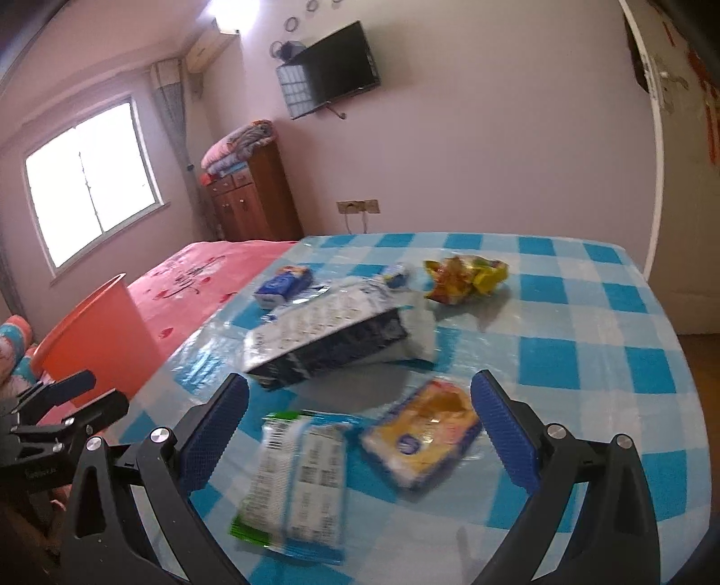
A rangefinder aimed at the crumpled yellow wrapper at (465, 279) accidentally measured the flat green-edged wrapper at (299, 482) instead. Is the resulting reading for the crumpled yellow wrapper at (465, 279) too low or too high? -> too low
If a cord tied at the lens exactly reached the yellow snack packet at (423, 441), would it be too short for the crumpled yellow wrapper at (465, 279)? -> yes
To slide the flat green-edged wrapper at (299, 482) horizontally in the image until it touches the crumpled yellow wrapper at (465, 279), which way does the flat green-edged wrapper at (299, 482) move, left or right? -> right
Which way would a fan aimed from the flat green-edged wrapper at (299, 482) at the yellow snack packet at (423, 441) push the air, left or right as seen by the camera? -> right
